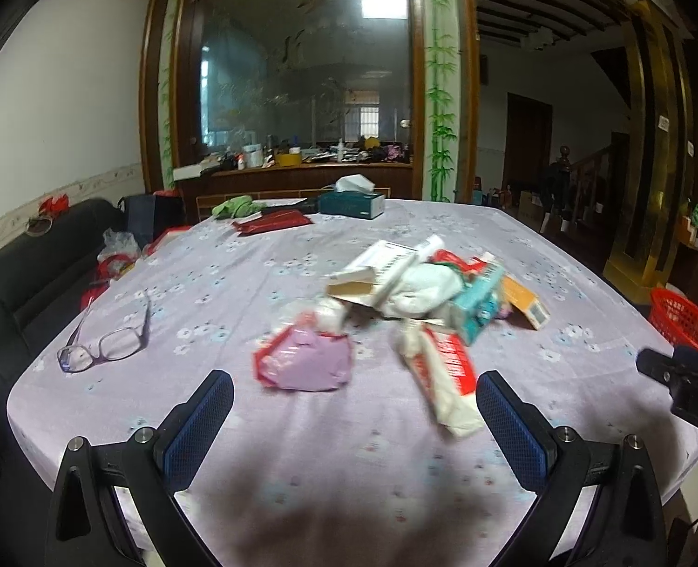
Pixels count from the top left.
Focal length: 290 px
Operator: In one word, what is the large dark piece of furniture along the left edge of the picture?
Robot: Sofa
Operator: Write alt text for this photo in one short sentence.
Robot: A gripper's two blue-padded fingers reach over a floral tablecloth scattered with boxes, wrappers and other small items.
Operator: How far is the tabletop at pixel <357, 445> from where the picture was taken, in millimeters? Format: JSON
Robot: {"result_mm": 167}
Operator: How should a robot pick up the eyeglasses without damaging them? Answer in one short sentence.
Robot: Grip them gently by the frame, and avoid pressing on or scratching the lenses.
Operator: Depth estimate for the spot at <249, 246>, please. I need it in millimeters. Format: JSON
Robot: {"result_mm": 514}
